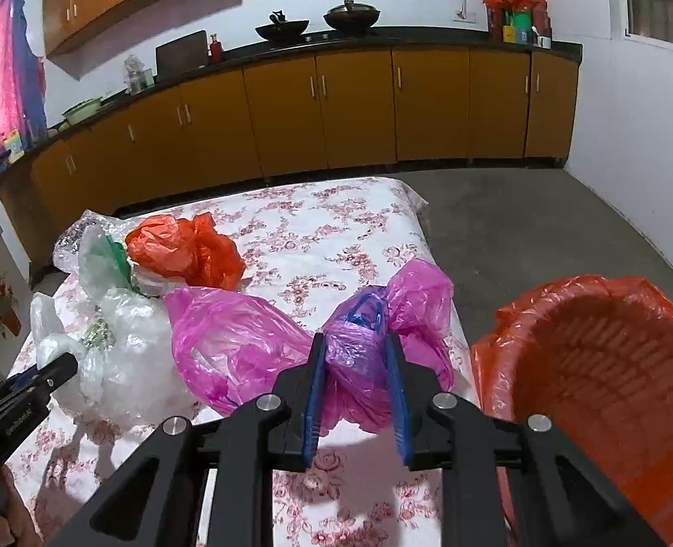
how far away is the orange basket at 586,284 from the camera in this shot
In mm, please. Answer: 233 mm.
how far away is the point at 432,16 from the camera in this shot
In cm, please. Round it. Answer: 145 cm.
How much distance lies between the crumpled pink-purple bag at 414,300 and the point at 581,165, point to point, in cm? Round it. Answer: 203 cm.
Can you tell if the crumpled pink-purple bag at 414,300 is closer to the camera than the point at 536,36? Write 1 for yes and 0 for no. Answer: 1
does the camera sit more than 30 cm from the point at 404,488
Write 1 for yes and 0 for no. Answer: 0
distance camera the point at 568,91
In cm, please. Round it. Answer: 122 cm.
